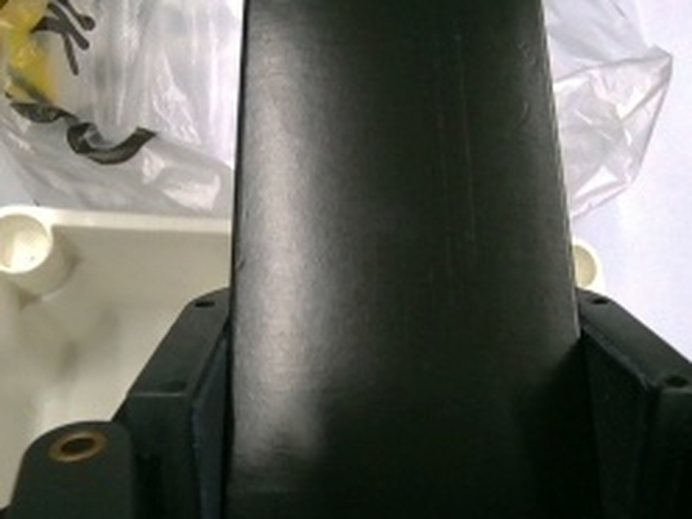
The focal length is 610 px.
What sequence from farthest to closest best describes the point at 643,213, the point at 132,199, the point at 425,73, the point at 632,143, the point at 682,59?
the point at 682,59
the point at 643,213
the point at 632,143
the point at 132,199
the point at 425,73

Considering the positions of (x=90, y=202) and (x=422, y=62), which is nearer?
(x=422, y=62)

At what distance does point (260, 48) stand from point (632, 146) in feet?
0.601

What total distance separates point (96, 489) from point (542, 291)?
0.200 ft

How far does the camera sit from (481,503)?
0.077 metres

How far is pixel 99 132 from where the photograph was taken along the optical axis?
0.185 meters

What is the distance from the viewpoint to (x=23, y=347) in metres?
0.191

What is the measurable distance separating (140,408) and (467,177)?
5.4cm

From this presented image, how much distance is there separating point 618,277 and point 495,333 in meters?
0.255

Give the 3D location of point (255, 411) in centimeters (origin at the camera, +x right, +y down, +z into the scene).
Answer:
(-1.2, 2.0, 7.9)

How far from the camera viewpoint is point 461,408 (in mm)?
80

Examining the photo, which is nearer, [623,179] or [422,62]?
[422,62]

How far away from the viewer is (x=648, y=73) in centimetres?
22.9

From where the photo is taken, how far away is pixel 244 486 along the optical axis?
77 millimetres

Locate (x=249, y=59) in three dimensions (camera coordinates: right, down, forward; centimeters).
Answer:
(-1.4, -3.0, 9.2)

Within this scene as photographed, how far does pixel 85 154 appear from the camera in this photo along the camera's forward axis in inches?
7.16

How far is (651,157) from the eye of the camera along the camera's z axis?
0.338m

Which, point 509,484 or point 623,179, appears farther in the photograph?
point 623,179

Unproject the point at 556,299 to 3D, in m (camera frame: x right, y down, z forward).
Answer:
(0.029, 0.006, 0.084)

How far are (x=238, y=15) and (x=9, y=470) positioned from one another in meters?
0.210

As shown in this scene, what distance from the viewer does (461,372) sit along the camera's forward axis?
8.1cm

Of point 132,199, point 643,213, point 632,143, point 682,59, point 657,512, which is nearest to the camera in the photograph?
point 657,512

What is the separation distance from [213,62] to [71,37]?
0.057 meters
